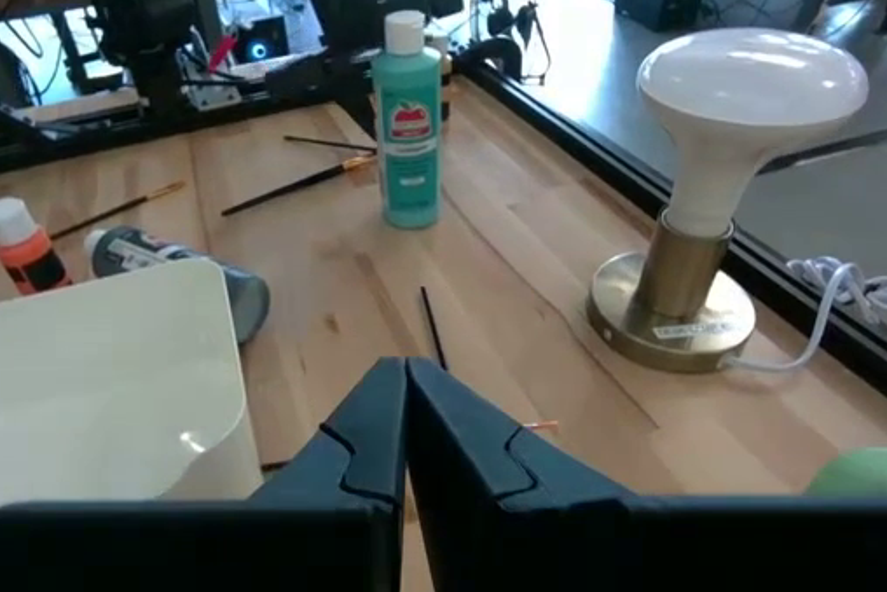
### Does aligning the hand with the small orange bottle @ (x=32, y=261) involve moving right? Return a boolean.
False

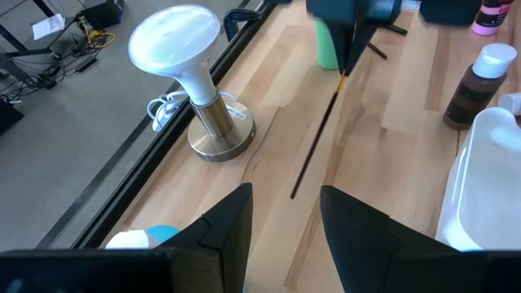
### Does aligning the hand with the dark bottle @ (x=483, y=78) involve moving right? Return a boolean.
True

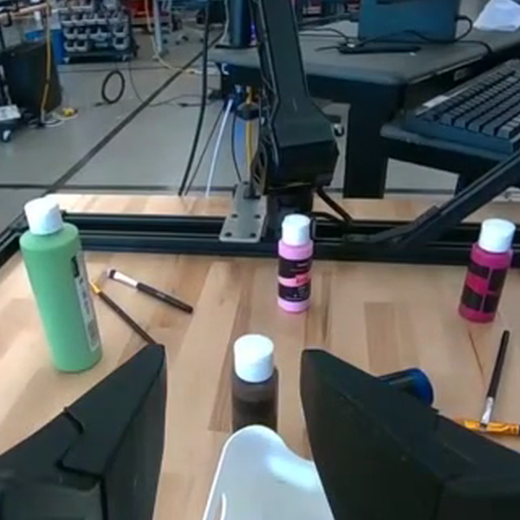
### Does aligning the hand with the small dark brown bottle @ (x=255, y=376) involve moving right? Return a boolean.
True

